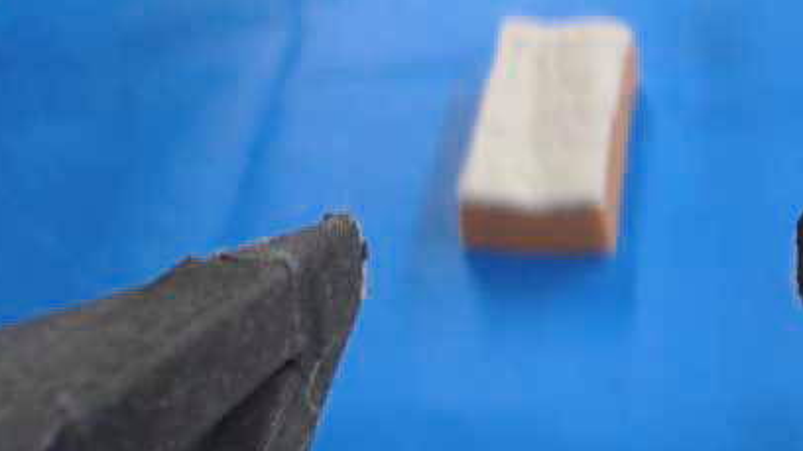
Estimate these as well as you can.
required jaw opening for the sponge: 59 mm.
camera-to-sponge distance: 461 mm.
